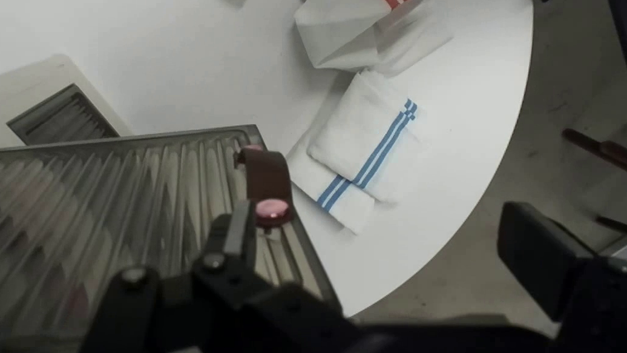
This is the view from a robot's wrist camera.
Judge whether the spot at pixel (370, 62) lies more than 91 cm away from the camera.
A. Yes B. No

B

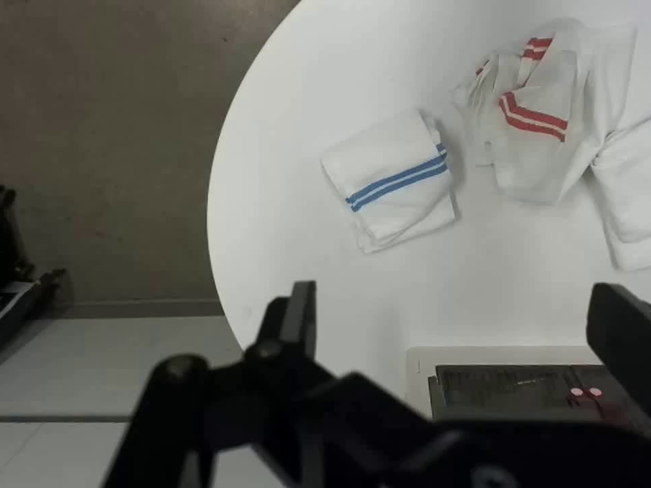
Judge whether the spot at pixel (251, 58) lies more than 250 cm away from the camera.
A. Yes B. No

B

